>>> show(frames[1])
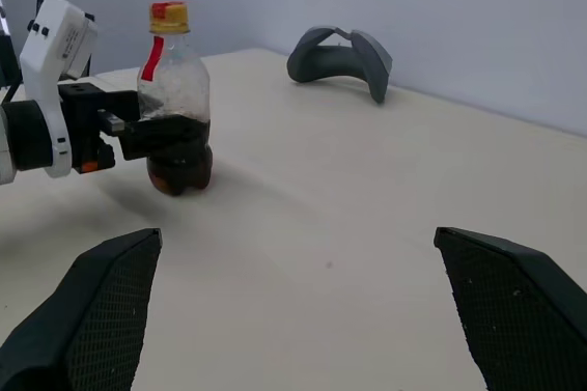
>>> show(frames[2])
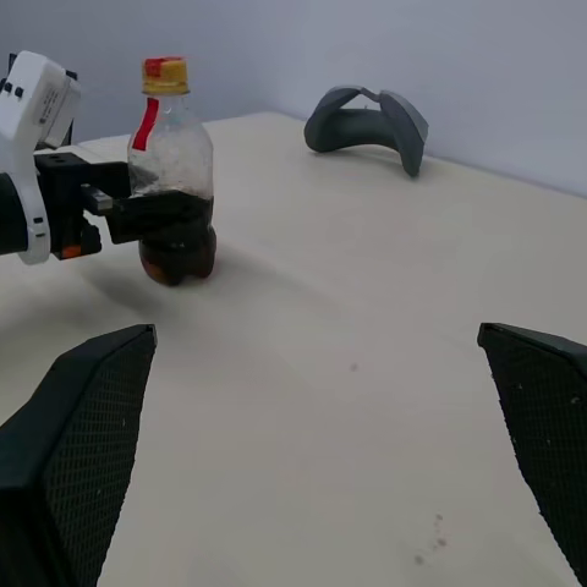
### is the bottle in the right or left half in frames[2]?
left

